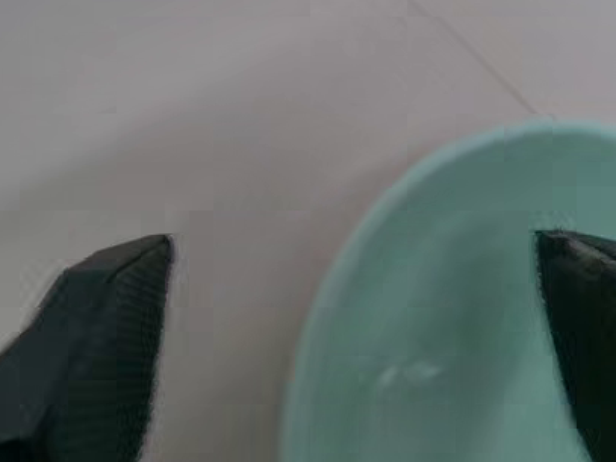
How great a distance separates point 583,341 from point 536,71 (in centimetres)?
14.4

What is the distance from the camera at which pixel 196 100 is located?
0.160m

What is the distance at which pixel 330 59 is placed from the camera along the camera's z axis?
0.179 m

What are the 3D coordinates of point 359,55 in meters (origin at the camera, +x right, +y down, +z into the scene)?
(0.016, -0.055, 0.183)

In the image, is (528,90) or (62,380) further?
(528,90)

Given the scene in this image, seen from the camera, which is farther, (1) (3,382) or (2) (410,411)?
(2) (410,411)

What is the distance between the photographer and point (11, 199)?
136mm

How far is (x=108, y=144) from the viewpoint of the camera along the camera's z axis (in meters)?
0.147

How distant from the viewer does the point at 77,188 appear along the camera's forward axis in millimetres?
141

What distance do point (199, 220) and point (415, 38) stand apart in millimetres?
100

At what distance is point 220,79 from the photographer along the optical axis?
16.5 cm

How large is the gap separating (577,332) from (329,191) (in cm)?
8.3

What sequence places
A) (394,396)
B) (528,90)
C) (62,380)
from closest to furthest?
(62,380), (394,396), (528,90)

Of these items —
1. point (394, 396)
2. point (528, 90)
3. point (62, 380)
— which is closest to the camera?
point (62, 380)

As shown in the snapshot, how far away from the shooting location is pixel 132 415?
8.0 cm

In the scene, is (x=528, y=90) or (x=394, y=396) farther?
(x=528, y=90)

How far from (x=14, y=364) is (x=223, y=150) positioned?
9.9cm

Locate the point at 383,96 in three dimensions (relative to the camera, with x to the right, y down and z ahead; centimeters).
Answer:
(2.3, -4.1, 18.0)

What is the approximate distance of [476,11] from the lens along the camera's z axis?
0.208 meters

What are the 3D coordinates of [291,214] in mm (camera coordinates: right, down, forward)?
(-4, -4, 152)

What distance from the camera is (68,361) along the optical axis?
0.064 m

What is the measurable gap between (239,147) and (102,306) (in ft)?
0.300

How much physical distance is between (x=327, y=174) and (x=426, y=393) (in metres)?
0.061
